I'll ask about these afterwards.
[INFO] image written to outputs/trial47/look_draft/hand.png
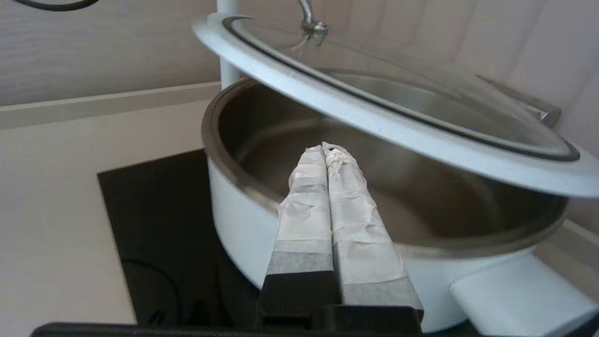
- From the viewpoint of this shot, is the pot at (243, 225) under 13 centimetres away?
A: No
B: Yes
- A: No
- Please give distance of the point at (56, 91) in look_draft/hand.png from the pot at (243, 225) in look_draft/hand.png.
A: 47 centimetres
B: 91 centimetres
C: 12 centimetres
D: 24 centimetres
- A: 47 centimetres
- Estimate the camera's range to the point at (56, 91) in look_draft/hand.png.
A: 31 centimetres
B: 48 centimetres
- B: 48 centimetres
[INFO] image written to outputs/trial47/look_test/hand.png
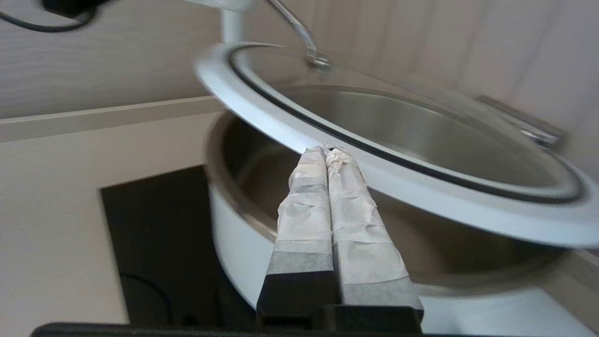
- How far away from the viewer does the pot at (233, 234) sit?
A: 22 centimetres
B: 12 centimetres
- A: 22 centimetres
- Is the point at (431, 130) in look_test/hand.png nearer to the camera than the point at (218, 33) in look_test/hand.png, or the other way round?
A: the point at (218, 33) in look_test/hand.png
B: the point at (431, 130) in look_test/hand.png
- B: the point at (431, 130) in look_test/hand.png
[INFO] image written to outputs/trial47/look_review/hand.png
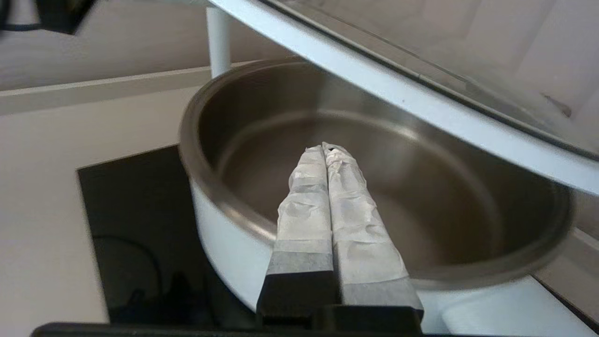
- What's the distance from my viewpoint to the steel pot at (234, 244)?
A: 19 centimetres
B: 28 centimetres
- A: 19 centimetres
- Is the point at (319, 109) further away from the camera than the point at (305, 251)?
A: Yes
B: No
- A: Yes
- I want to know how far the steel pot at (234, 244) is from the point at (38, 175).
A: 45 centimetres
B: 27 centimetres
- B: 27 centimetres
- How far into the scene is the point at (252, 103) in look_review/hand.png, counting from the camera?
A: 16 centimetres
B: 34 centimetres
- B: 34 centimetres
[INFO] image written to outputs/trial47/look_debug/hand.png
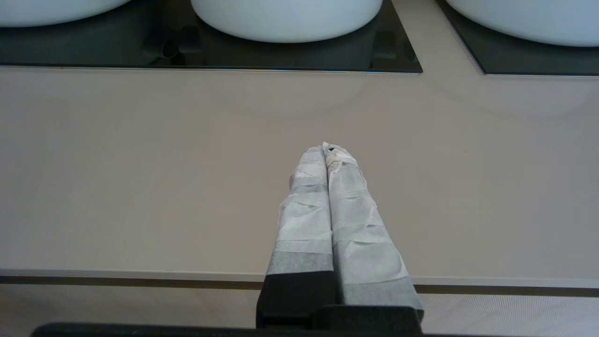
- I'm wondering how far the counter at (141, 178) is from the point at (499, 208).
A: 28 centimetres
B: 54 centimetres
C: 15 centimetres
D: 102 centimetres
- A: 28 centimetres
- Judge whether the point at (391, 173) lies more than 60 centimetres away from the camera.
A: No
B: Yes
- A: No
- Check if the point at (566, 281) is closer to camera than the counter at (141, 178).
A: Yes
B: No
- A: Yes
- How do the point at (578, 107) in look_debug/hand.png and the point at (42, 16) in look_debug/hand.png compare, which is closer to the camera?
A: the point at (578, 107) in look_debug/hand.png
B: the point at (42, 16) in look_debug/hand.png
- A: the point at (578, 107) in look_debug/hand.png
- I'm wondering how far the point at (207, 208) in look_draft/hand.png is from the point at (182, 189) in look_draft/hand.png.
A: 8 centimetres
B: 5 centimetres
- B: 5 centimetres
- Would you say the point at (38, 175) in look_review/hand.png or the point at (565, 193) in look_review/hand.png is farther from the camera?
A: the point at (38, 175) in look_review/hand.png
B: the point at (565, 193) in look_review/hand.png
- A: the point at (38, 175) in look_review/hand.png
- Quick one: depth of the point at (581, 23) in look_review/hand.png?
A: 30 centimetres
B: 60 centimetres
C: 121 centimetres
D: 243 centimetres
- A: 30 centimetres
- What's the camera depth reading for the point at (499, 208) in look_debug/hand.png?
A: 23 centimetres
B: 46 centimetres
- A: 23 centimetres
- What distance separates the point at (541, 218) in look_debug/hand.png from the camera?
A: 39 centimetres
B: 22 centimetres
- B: 22 centimetres
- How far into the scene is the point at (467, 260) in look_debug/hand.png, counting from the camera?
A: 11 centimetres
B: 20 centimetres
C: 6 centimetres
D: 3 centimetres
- B: 20 centimetres
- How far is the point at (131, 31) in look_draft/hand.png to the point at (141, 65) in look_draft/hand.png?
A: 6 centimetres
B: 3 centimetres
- A: 6 centimetres
